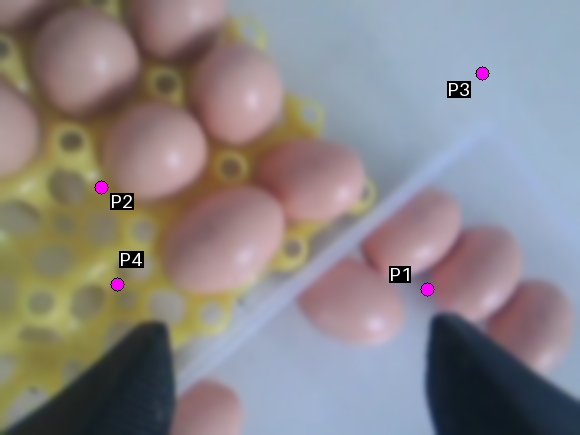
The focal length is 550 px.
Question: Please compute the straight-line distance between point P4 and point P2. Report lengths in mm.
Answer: 45mm

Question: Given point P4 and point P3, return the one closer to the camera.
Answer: point P4

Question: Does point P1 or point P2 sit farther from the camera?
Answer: point P1

